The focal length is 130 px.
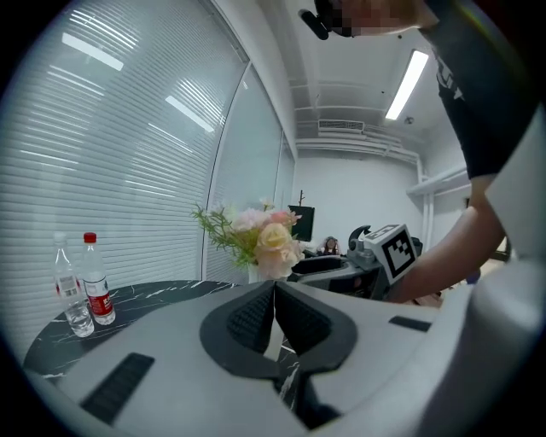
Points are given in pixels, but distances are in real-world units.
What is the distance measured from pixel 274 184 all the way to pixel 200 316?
5.489ft

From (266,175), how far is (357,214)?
2075mm

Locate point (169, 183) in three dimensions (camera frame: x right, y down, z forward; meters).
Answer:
(-0.454, -0.150, 0.466)

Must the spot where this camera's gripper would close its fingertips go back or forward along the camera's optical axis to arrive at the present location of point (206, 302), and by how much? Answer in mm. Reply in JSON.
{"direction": "back", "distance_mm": 42}

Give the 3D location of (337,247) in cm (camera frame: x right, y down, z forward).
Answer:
(128.7, 59.7, 239.2)

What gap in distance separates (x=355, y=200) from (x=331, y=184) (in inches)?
23.39

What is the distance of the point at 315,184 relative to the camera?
2.643 m

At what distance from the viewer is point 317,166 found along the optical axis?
2.652m

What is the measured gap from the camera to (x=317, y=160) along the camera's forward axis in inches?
104.72

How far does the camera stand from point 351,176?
7.964 ft

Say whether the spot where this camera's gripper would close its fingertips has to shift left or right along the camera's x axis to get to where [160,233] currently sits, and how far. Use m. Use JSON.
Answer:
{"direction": "left", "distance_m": 0.497}

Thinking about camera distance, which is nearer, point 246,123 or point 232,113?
point 232,113

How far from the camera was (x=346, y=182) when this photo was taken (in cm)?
245.6

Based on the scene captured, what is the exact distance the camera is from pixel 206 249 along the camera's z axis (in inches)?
28.08

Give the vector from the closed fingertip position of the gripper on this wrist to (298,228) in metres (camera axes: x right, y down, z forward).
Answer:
(0.340, 0.088, 1.658)

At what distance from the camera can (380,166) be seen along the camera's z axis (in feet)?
7.328

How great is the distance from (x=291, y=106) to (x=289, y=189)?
1.559 meters

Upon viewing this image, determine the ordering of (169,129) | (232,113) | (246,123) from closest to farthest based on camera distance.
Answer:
1. (169,129)
2. (232,113)
3. (246,123)

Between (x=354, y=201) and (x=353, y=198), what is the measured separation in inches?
2.21

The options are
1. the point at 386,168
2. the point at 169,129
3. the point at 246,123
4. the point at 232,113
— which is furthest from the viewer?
the point at 386,168

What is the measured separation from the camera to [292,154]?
7.601 ft

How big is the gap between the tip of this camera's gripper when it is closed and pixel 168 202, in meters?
0.610

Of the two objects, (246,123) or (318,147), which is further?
(318,147)

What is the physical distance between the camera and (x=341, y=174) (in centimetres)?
249.3

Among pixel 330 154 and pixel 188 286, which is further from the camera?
pixel 330 154

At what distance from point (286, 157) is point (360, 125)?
1.519 m

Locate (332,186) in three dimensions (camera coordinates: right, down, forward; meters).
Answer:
(1.248, -0.670, 2.540)
